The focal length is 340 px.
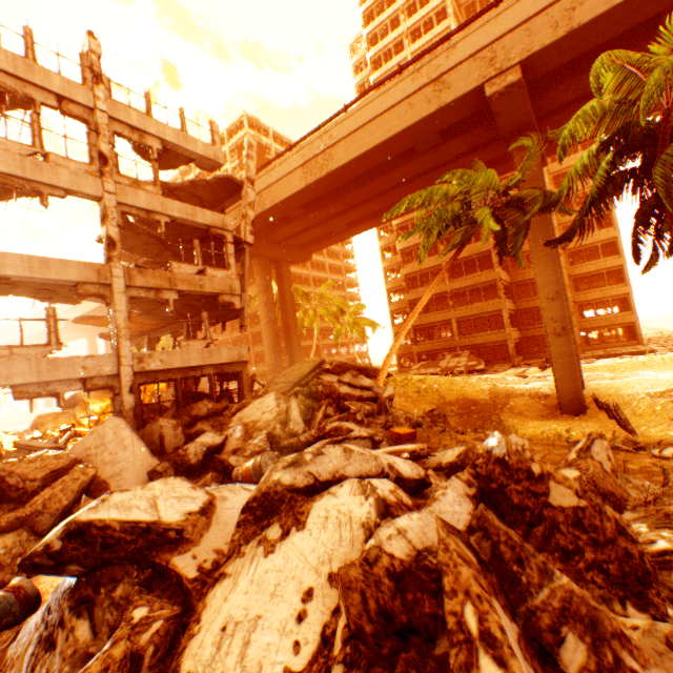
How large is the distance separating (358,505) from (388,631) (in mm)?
994

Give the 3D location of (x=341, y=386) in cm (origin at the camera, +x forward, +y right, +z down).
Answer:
(1133, 16, 168)

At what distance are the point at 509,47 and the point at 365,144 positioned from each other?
27.9 ft

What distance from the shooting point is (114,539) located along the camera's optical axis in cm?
350

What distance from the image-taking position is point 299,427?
9.14 metres

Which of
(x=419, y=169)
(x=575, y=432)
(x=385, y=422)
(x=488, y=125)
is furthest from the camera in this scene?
(x=419, y=169)

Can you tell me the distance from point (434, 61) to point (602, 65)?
38.9 ft

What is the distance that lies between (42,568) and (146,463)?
19.9ft

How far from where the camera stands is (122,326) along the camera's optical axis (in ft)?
36.9

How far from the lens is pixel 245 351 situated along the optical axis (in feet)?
49.4

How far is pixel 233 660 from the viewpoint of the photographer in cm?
222

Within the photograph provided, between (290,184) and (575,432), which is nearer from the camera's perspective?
(575,432)

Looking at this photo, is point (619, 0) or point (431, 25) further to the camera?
point (431, 25)

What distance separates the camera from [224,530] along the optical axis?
4.07 m

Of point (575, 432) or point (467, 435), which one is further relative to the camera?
point (575, 432)

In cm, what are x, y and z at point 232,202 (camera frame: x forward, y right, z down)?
(1817, -559, -724)

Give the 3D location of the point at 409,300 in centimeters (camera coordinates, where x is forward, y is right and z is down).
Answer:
(3869, 840, -417)

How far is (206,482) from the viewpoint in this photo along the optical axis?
24.9ft

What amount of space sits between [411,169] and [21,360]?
79.8 ft

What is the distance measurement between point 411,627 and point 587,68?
25.3 m

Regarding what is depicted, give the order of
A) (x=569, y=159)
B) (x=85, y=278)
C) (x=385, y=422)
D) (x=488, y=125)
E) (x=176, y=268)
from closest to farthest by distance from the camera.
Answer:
(x=385, y=422) < (x=85, y=278) < (x=176, y=268) < (x=488, y=125) < (x=569, y=159)

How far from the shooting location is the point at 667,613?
87.5 inches

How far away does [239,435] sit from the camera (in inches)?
366
